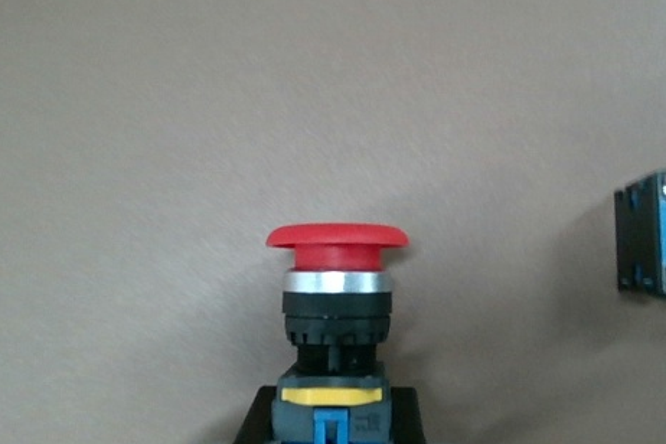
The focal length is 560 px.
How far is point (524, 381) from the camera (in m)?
0.172
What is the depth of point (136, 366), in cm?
17.2
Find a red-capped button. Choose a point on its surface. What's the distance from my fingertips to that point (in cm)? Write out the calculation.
Where the fingertips would meet: pixel (335, 420), depth: about 16.4 cm
Red-capped button: pixel (326, 245), depth: about 14.0 cm
Forward = object depth - fingertip depth = 14.0 - 16.4 = -2.4 cm
Right of the fingertips: about -0.1 cm
Down from the fingertips: about -5.3 cm
Distance = sqrt(forward^2 + right^2 + down^2) = sqrt((-2.4)^2 + (-0.1)^2 + (-5.3)^2) = 5.8 cm
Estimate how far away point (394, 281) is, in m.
0.176
